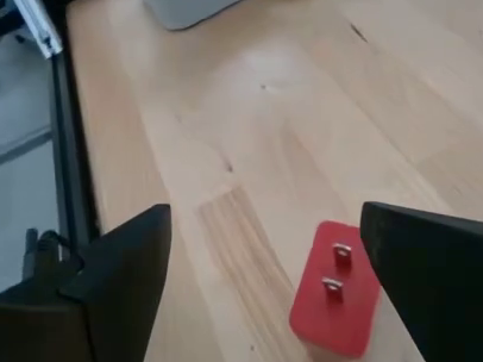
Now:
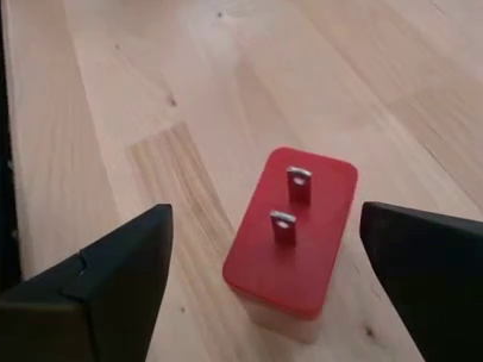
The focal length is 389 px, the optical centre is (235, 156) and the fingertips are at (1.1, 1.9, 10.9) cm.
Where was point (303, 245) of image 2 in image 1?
[348, 302]
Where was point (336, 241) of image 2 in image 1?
[373, 296]
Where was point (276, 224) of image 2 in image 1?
[327, 287]
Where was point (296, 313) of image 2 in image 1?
[345, 353]
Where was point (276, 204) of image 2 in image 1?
[326, 269]
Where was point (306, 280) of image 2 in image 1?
[351, 327]
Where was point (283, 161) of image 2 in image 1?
[329, 233]
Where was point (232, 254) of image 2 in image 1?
[294, 307]
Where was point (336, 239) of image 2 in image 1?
[373, 295]
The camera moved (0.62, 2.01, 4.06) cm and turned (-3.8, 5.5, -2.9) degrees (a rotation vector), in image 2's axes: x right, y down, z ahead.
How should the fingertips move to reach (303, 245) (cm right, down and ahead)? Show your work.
In image 1: (348, 302)
Lens distortion: small
With the camera's turn undone = (348, 302) rotated by (3.8, -5.5, 2.9) degrees = (300, 275)
Disparity in y = 275 - 245 = 30 px
Pixels from centre = 275 - 156 = 119 px
Depth = (focal length × move down - pixels from centre × move ahead) / disparity = (389 × 2.01 - 119 × 4.06) / 30 = (781.89 - 483.14) / 30 = 298.75 / 30 = 10.0 cm
Right of the camera = (x - centre x) × depth / focal length = (303 - 235) × 10.0 / 389 = 1.7 cm
Down from the camera = (y - centre y) × depth / focal length = (245 - 156) × 10.0 / 389 = 2.3 cm
Offset = (right, down, depth) - fingertips = (1.7, 2.3, 10.0) - (1.1, 1.9, 10.9) = (0.6, 0.4, -0.9) cm
Between the fingers? yes
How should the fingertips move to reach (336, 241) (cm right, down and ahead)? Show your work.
In image 1: (373, 296)
Lens distortion: small
With the camera's turn undone = (373, 296) rotated by (3.8, -5.5, 2.9) degrees = (324, 270)
Disparity in y = 270 - 241 = 29 px
Pixels from centre = 270 - 156 = 114 px
Depth = (focal length × move down - pixels from centre × move ahead) / disparity = (389 × 2.01 - 114 × 4.06) / 29 = (781.89 - 462.84) / 29 = 319.05 / 29 = 11.0 cm
Right of the camera = (x - centre x) × depth / focal length = (336 - 235) × 11.0 / 389 = 2.9 cm
Down from the camera = (y - centre y) × depth / focal length = (241 - 156) × 11.0 / 389 = 2.4 cm
Offset = (right, down, depth) - fingertips = (2.9, 2.4, 11.0) - (1.1, 1.9, 10.9) = (1.8, 0.5, 0.1) cm
Between the fingers? yes
